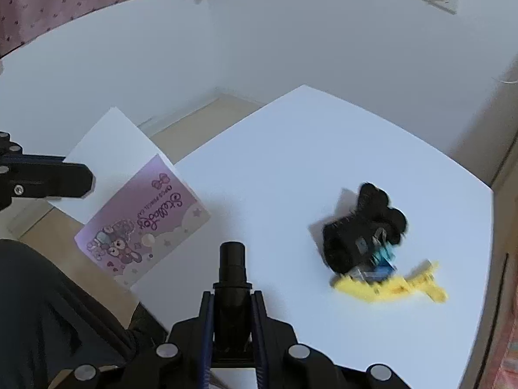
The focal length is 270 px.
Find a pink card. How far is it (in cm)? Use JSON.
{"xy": [153, 214], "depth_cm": 12.2}
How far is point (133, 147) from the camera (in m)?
0.121
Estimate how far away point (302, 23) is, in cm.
71.2
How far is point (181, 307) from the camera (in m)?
0.190
